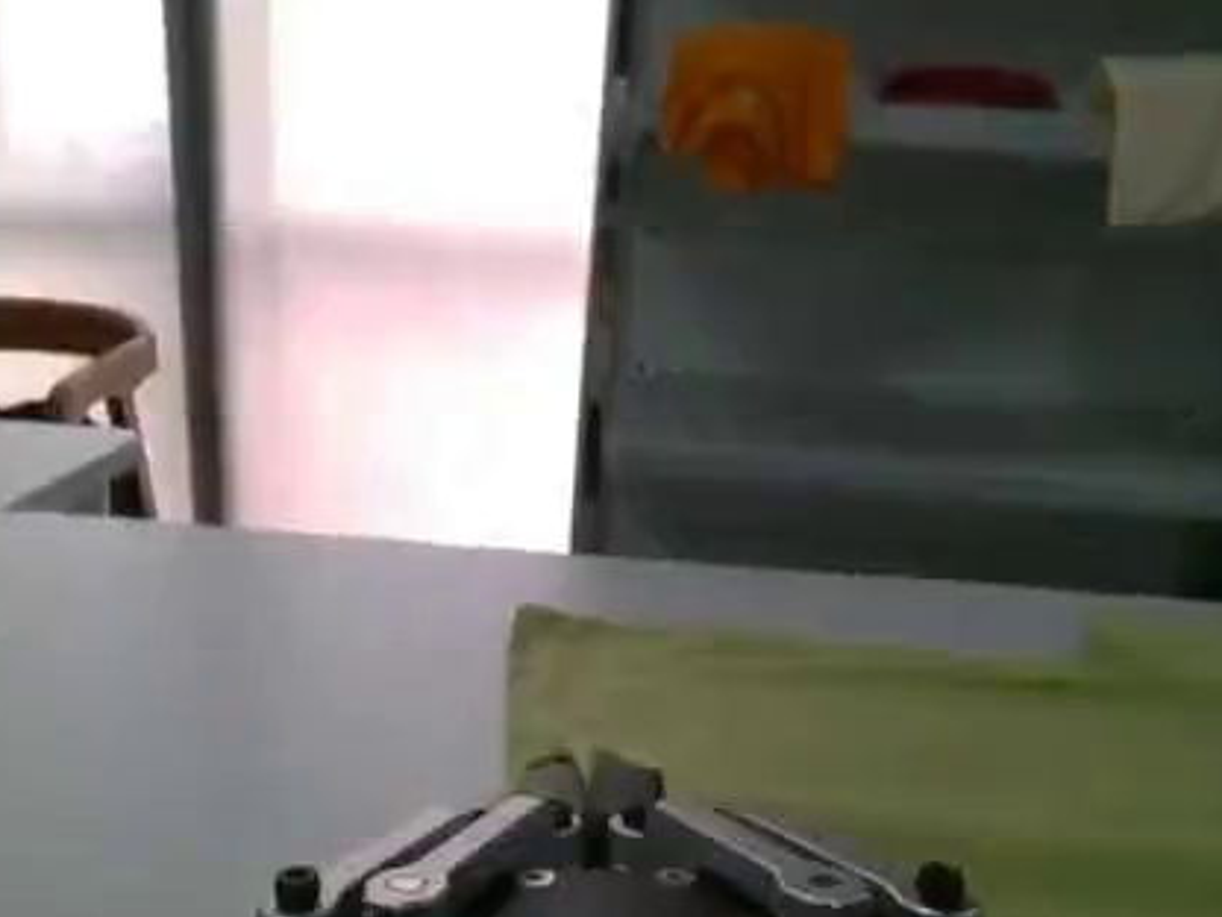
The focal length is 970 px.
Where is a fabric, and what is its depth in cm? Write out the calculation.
Pixel: (1220, 116)
Endpoints: (1215, 58), (1221, 216)
Size in the image = √((1221 - 1215)² + (216 - 58)²) = 158 px
Real size ≈ 15.0 cm
Distance from the camera = focal length × real size / size in the image = 970 × 15.0 / 158 = 92.1 cm
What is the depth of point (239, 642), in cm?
43.6
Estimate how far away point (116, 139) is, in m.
1.611
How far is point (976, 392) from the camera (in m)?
1.389
